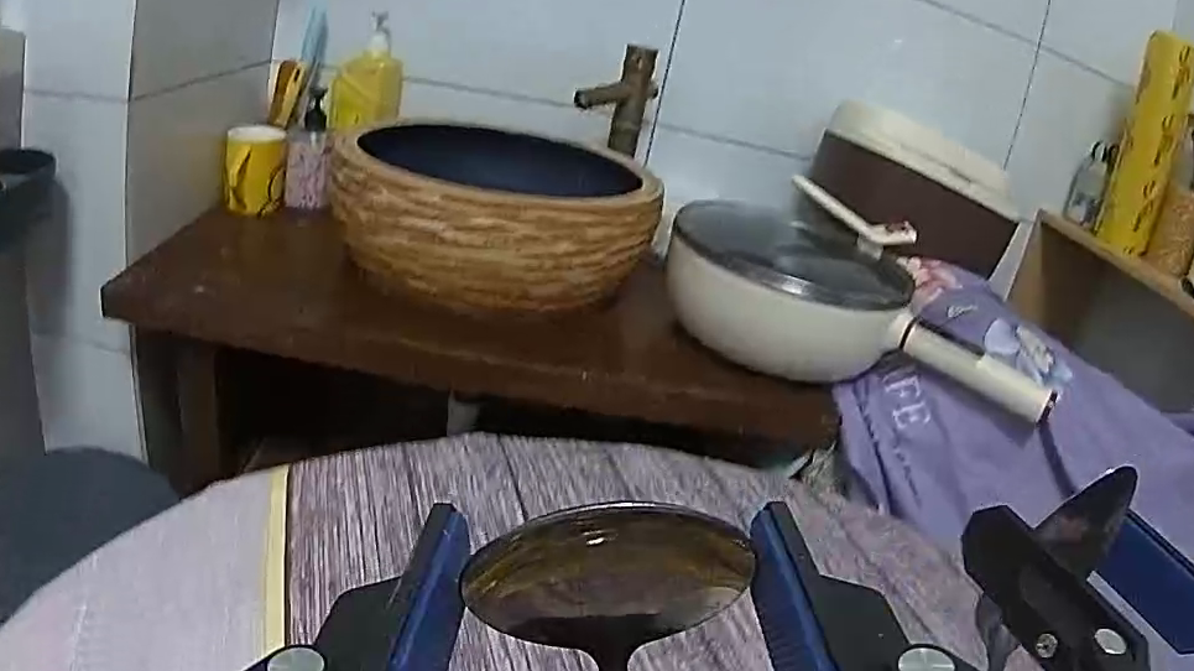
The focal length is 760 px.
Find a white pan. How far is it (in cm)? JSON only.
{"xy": [781, 298], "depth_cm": 72.5}
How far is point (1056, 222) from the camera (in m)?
1.122
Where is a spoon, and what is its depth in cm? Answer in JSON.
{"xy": [616, 577], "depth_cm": 10.5}
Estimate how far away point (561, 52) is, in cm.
104.3
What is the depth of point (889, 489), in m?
0.743
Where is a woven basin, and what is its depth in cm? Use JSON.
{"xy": [458, 214], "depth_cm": 69.1}
